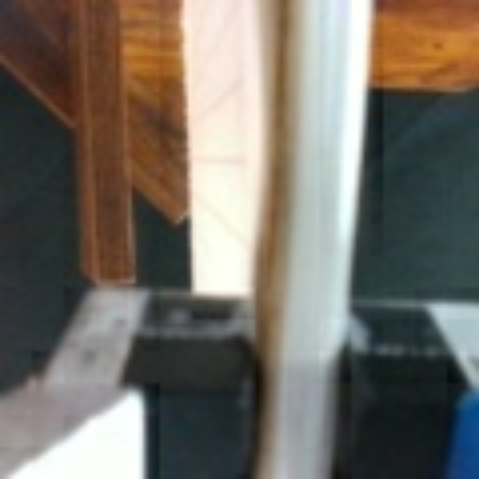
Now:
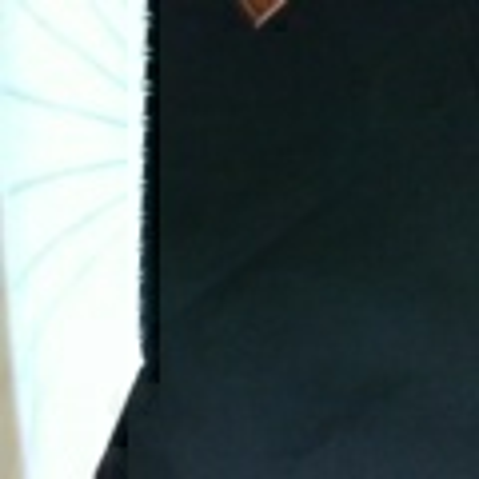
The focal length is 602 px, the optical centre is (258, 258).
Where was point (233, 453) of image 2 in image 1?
out of view
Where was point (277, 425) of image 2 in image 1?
out of view
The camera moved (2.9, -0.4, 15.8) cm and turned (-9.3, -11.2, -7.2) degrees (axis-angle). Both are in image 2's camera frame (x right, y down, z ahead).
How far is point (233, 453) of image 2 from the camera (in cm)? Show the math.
Match in image 1: out of view, so can't triangulate
Depth by eye ≈ 62.1 cm
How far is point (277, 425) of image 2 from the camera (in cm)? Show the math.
Match in image 1: out of view, so can't triangulate
Depth by eye ≈ 60.1 cm
